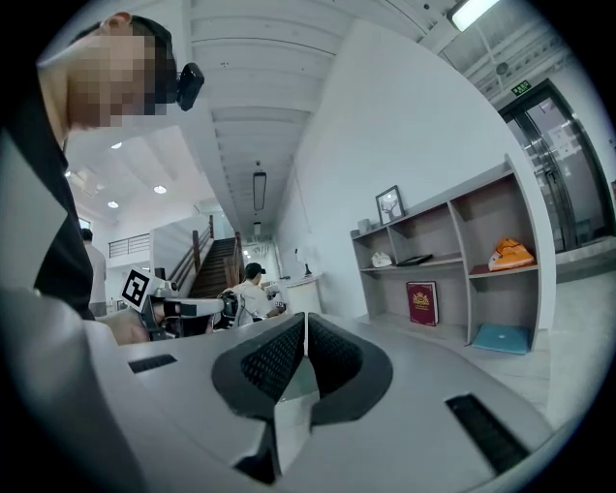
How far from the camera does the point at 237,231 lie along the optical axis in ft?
14.286

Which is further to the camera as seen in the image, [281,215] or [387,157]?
[281,215]

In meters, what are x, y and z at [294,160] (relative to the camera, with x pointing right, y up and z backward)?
(-0.207, 1.369, -2.116)

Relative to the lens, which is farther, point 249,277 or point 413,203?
point 249,277

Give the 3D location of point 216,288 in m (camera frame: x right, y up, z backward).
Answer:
(-2.274, -1.044, -3.232)

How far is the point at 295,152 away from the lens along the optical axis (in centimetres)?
203.6

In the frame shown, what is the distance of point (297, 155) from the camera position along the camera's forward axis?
1.994 m

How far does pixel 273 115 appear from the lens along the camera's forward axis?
1384mm

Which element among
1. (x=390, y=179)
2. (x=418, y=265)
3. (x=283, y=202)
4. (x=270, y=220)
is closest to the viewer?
(x=418, y=265)

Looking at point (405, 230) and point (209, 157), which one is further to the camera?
point (209, 157)

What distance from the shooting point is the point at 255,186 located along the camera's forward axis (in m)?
2.171

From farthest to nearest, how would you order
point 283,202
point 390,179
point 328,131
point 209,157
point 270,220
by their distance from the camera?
point 270,220 > point 283,202 > point 209,157 > point 328,131 > point 390,179

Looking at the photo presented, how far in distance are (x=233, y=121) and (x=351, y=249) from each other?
196.0cm

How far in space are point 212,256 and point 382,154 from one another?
488.5 centimetres

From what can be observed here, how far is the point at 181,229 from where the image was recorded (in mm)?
3272

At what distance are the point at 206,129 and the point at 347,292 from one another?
234.8 centimetres

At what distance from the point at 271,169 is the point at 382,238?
2.264 meters

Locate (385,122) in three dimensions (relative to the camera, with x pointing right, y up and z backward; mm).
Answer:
(452, 724, -642)

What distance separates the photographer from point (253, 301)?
129.4cm

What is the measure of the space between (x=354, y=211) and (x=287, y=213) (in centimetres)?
211.6

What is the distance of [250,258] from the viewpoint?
14.613 ft

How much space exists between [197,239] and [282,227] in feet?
9.203

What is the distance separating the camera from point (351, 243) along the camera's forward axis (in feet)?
3.915
